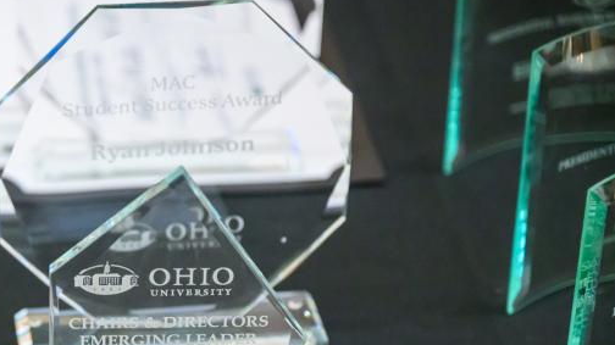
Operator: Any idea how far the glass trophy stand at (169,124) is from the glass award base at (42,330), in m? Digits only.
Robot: 0.121
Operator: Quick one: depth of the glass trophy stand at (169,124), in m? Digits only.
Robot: 1.067
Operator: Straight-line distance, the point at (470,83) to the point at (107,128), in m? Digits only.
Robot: 0.223
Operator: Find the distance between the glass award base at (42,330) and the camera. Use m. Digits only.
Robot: 1.073
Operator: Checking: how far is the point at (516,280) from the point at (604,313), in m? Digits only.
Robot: 0.111
